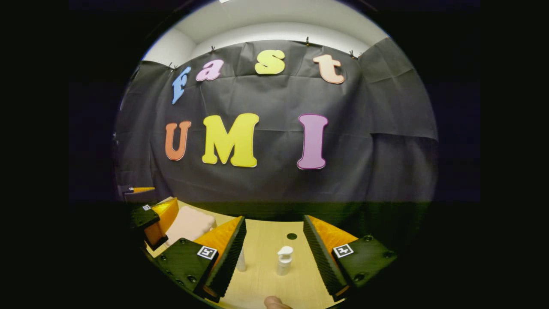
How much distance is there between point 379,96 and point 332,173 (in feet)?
2.182

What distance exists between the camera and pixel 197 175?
787mm

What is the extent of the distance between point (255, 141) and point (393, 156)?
81.3cm

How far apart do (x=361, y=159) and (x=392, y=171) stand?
227 mm

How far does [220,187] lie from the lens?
77.3cm

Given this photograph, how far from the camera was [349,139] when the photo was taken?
0.695 metres

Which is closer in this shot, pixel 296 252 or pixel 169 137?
pixel 296 252

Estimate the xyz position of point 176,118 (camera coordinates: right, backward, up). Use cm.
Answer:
(-68.1, -76.2, 39.0)

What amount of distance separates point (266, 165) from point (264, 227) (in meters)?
0.390

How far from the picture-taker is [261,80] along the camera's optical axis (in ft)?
2.153

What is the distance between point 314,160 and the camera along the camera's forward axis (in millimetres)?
712

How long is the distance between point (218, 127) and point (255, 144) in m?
0.240

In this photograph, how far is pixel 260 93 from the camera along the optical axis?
26.47 inches

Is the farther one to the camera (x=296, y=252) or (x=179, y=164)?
(x=179, y=164)

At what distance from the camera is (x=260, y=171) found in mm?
740

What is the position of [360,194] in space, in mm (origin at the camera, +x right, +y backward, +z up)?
(545, -752, -193)

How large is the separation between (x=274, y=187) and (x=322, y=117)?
49.7 centimetres

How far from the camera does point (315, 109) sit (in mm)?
665

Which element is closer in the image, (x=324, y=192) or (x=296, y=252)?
(x=296, y=252)

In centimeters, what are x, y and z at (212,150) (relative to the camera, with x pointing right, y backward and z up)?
(-34.4, -73.5, 11.0)

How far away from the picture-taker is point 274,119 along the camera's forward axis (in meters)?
0.690
